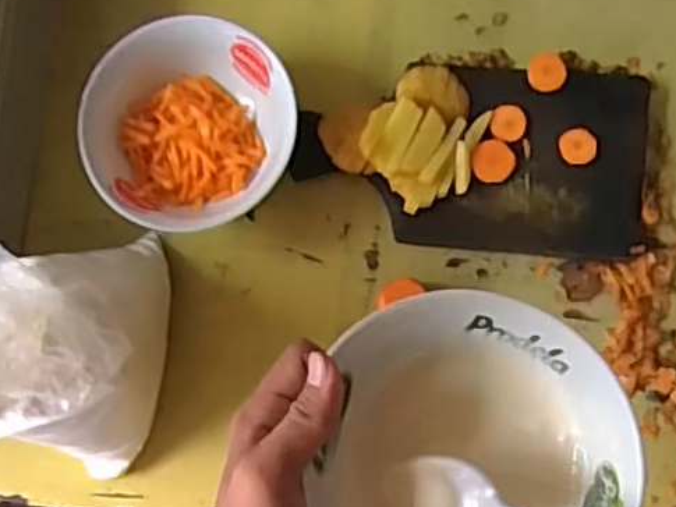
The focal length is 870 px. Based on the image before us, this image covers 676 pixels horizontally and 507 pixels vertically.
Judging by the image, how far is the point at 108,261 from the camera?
610 millimetres

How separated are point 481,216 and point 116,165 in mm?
276

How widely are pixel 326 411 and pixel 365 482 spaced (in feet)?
0.183

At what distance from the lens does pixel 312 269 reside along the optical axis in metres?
0.670

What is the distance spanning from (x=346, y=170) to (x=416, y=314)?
27.2 cm

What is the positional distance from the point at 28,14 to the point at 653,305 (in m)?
0.525

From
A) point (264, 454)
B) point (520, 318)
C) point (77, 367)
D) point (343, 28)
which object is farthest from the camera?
point (343, 28)

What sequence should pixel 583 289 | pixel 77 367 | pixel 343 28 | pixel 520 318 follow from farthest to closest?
pixel 343 28, pixel 583 289, pixel 77 367, pixel 520 318

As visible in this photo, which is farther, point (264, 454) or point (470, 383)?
point (470, 383)

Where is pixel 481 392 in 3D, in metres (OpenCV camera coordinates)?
(0.071, 0.069, 0.420)

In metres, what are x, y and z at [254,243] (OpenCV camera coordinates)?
(-0.064, -0.007, 0.676)

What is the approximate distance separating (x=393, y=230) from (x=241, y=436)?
28.7 cm

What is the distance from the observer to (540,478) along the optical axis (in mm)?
417

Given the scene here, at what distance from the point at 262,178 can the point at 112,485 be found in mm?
256

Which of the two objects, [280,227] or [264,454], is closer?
[264,454]

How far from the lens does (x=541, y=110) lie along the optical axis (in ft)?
2.180

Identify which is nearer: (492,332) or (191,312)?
(492,332)

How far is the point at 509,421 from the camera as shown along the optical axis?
1.378 ft

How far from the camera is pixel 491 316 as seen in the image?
1.344 ft

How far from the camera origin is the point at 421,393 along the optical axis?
41.8cm

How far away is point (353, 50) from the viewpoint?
709 mm

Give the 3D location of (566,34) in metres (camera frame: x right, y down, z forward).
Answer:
(0.182, -0.173, 0.696)

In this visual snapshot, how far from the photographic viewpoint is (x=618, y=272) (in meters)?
0.636
